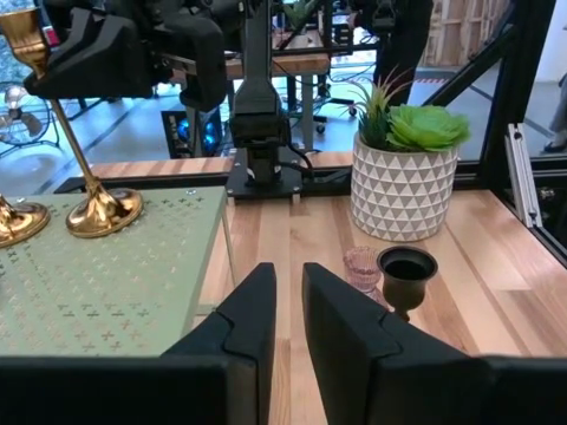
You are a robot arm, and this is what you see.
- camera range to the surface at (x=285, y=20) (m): 2.18
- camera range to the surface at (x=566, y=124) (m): 2.29
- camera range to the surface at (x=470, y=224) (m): 0.56
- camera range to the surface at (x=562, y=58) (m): 3.44
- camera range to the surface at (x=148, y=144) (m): 3.22
